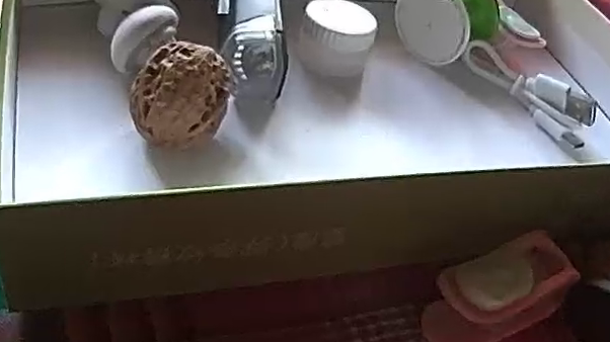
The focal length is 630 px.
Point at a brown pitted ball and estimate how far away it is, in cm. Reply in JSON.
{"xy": [184, 83], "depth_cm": 16.3}
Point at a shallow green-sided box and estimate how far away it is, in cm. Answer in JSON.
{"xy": [438, 197], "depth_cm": 14.2}
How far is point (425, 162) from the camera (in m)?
0.196
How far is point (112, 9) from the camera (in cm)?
20.3
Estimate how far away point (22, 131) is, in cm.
17.8
